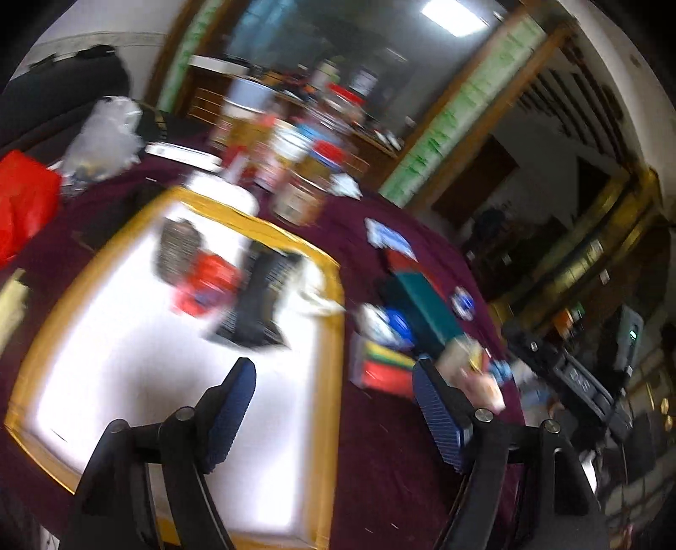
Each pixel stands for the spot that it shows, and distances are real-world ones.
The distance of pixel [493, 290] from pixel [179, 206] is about 3.22 m.
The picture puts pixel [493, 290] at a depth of 2.69 m.
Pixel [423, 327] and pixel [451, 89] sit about 1.26 m from each other.
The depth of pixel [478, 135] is 1.02 m.
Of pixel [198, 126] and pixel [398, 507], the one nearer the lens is pixel [398, 507].
